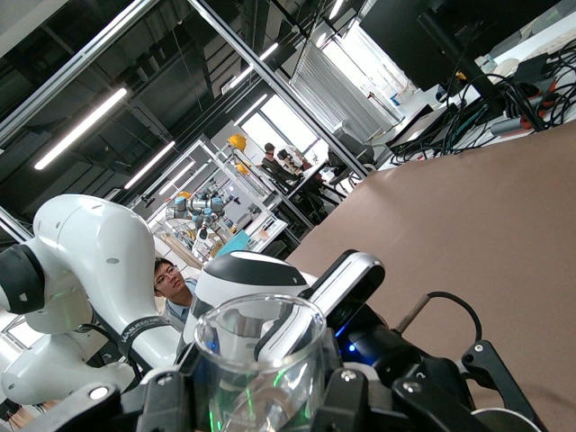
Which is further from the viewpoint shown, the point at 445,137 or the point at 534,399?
the point at 445,137

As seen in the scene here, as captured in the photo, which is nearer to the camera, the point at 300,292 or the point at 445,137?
the point at 300,292

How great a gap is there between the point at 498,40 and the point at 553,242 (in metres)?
0.674

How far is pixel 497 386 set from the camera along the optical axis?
0.735ft

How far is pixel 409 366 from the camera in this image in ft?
0.915

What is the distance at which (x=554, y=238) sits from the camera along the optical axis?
1.376ft

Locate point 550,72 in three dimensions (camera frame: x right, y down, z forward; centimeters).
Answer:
(60.5, -33.8, 80.2)

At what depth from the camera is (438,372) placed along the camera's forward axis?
262 millimetres

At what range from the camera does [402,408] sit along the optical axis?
10.3cm

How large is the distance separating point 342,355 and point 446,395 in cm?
21.2

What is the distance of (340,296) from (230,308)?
5.64 inches

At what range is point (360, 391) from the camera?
107mm

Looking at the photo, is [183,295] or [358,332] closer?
[358,332]

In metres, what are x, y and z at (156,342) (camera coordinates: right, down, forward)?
(-0.157, 0.146, 0.406)

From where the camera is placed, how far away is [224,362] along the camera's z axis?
0.122m

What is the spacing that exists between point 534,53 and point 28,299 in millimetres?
1362

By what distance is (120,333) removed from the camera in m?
0.425

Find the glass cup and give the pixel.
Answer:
(263, 361)
